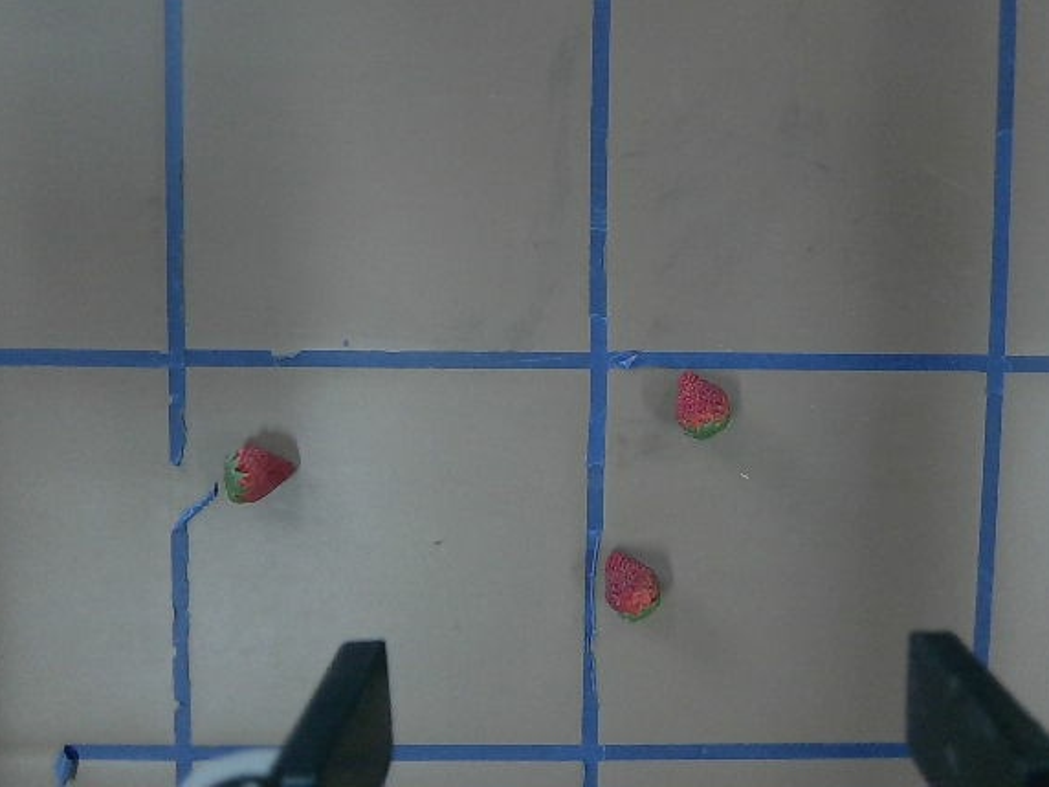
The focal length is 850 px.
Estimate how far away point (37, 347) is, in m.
0.489
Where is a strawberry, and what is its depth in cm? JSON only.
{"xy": [705, 406], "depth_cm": 47.8}
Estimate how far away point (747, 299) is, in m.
0.498
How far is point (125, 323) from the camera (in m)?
0.489
